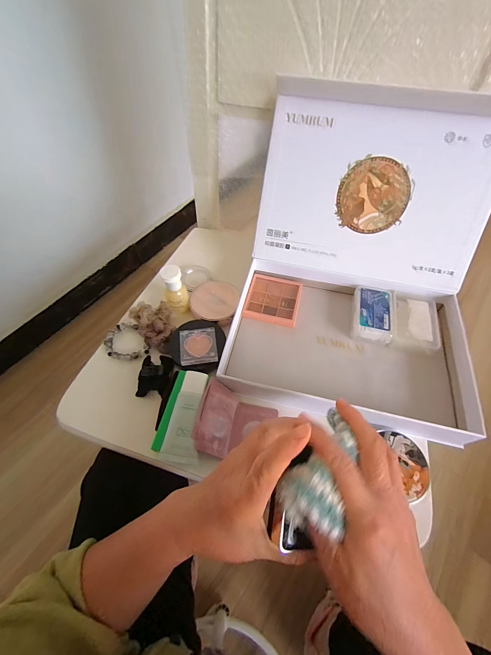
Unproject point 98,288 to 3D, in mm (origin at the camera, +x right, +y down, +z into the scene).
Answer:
(-481, -128, 929)

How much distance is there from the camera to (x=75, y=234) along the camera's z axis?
0.759m

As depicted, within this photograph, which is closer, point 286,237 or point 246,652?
point 286,237

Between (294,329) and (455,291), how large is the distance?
22.4 centimetres

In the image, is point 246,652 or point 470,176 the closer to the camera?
point 470,176

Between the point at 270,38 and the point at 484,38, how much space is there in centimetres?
22.3

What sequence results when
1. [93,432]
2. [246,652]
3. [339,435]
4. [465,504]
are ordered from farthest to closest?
1. [465,504]
2. [246,652]
3. [93,432]
4. [339,435]

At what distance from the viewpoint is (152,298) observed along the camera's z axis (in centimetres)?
43.9

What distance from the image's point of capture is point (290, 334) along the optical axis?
0.393 m

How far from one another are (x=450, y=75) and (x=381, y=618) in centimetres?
49.4

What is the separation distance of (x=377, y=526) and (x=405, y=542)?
0.100 ft

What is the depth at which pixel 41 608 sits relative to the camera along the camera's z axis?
224 millimetres

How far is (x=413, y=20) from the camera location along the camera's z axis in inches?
11.61

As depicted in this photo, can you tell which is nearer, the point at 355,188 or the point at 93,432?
the point at 93,432

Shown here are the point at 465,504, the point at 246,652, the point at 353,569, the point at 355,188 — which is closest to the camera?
the point at 353,569

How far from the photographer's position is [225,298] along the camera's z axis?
1.364 ft

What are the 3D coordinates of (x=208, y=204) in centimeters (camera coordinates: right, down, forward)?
(-6.5, -21.4, 49.5)

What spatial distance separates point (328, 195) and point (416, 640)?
0.417 metres

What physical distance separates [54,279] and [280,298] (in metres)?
0.679

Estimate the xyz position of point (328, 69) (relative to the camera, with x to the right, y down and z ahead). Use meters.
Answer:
(0.099, -0.307, 0.337)

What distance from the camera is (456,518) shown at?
63.9 cm

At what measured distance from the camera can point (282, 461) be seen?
0.595 ft

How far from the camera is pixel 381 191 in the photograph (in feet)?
1.205
